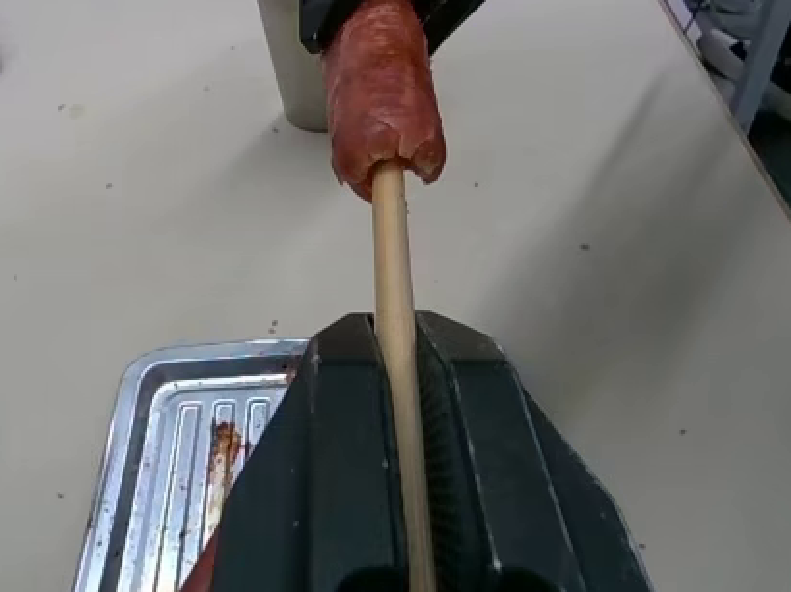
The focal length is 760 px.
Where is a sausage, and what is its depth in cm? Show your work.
Location: (379, 68)
Edges: (329, 100), (431, 82)
Span in the image = √((431 − 329)² + (100 − 82)²) = 104 px
Physical span ≈ 1.8 cm
Distance = focal length × physical span / span in the image = 760 × 1.8 / 104 = 13.2 cm
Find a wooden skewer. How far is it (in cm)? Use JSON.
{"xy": [396, 294], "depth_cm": 9.2}
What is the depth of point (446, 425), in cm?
7.2
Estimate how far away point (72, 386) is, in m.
0.28
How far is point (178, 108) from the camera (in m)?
0.42
